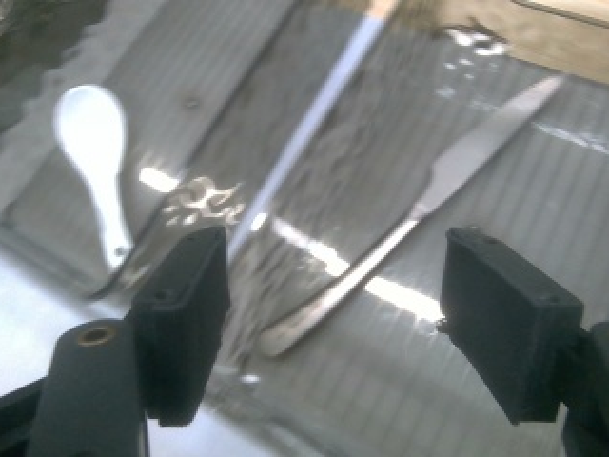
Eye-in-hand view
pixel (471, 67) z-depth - 261 mm
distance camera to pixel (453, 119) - 250 mm
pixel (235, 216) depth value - 232 mm
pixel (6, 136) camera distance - 250 mm
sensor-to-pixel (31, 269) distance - 254 mm
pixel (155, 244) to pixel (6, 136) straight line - 156 mm
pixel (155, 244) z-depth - 174 mm
